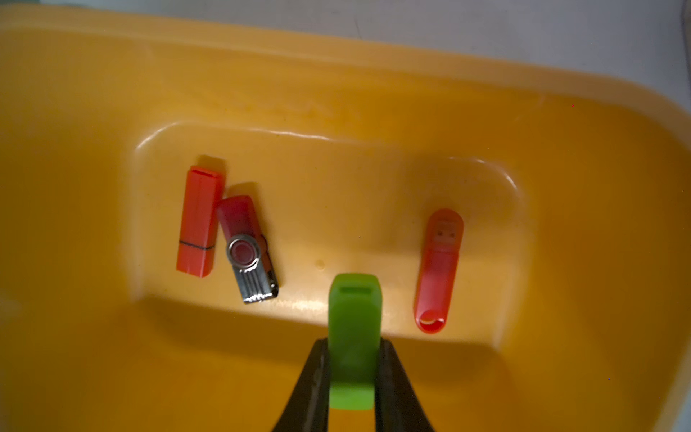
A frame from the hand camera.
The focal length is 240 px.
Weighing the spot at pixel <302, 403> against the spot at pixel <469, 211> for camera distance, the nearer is the spot at pixel <302, 403>.
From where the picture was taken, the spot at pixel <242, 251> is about 5 inches away.
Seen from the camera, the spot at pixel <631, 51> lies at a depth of 5 inches.
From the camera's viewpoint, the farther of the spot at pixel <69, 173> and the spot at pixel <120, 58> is the spot at pixel <69, 173>.
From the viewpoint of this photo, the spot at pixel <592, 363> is 4 inches away.
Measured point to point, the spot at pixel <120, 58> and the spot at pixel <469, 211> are 6 inches apart.
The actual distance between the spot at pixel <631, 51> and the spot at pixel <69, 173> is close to 11 inches.
